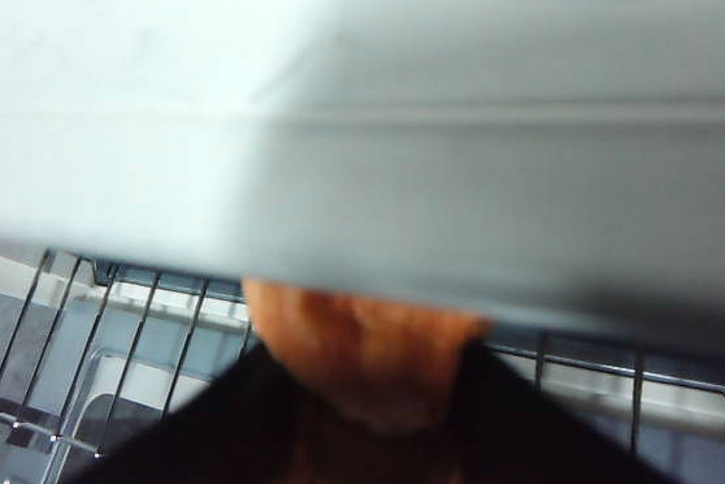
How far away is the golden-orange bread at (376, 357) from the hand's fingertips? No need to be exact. 4 cm
